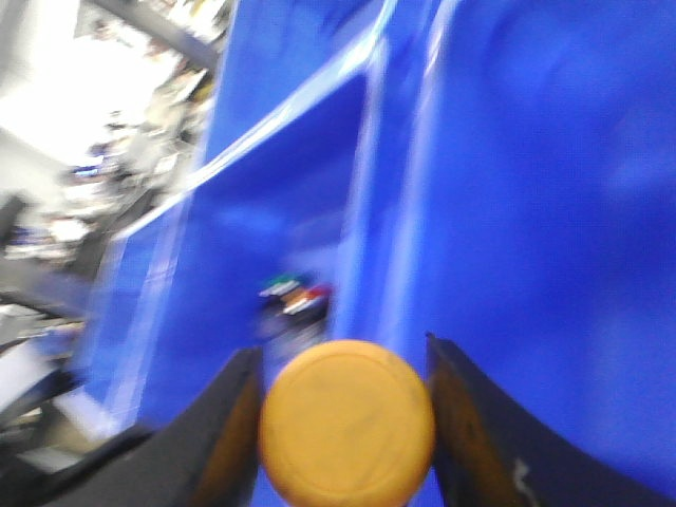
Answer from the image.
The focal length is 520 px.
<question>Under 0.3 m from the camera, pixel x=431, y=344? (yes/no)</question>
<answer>yes</answer>
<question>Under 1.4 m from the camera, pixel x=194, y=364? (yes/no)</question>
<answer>yes</answer>
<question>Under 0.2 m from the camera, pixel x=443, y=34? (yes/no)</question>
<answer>no</answer>
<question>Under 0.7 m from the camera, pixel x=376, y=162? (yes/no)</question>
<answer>yes</answer>
